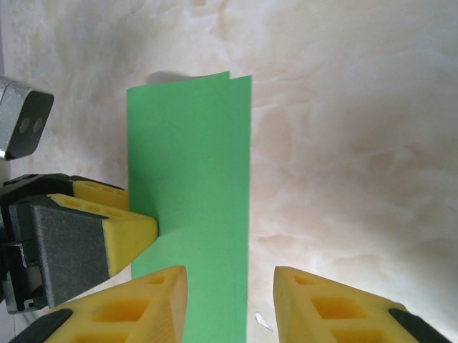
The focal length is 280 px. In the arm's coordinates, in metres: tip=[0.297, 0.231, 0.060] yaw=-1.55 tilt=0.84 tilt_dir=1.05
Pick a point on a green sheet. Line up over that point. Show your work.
Green sheet: at (188, 126)
Where the gripper would land: (305, 246)
Offset right in the picture ~ -0.075 m
Offset up in the picture ~ 0.061 m
Picture right, in the arm's axes = (cos(yaw), sin(yaw)) = (cos(-1.55), sin(-1.55)) = (0.021, -1.000)
Picture up, in the arm's axes = (-sin(yaw), cos(yaw)) = (1.000, 0.021)
Move = offset right * picture right + offset up * picture up = -0.075 * (0.021, -1.000) + 0.061 * (1.000, 0.021) = (0.059, 0.076) m
Target = tip + move = (0.297, 0.231) + (0.059, 0.076) = (0.356, 0.307) m
Distance to move = sqrt(0.059**2 + 0.076**2) = 0.096 m
Already lined up (within 0.02 m)? 0.096 >= 0.02, so no
